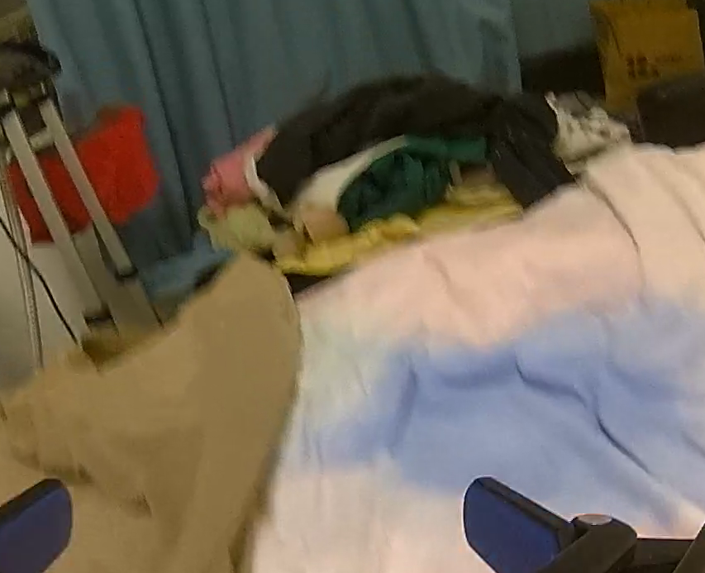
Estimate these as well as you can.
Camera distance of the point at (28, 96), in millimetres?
I'd estimate 954 mm.
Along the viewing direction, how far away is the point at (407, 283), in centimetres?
The camera is 53.1 cm from the point at (407, 283).
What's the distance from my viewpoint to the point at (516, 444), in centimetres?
It's about 34.3 cm away.
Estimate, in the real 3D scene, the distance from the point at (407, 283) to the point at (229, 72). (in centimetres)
Around 105.8 cm, point to point.
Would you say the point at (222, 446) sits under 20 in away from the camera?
yes
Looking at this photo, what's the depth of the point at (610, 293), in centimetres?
It's about 44.0 cm away.
